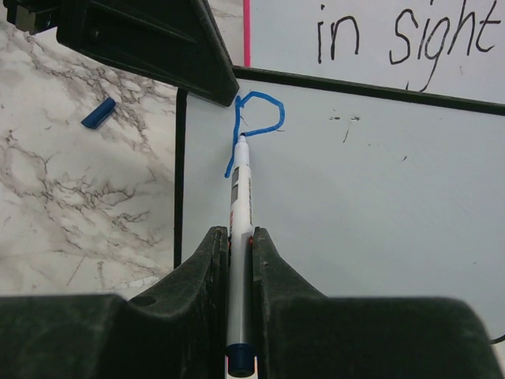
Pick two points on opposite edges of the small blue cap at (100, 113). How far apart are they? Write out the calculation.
Physical size ≈ 4.2 cm
Edge pixels: (86, 127), (115, 101)
Size in the image = sqrt((115 - 86)^2 + (127 - 101)^2) = 39 px
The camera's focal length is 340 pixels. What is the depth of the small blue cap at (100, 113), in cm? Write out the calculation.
Depth = focal length * physical size / size in the image = 340 * 4.2 / 39 = 36.6 cm
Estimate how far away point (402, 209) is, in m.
0.231
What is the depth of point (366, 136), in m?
0.202
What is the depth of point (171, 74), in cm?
17.4
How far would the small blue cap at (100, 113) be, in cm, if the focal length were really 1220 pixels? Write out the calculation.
Depth = focal length * physical size / size in the image = 1220 * 4.2 / 39 = 131.4 cm
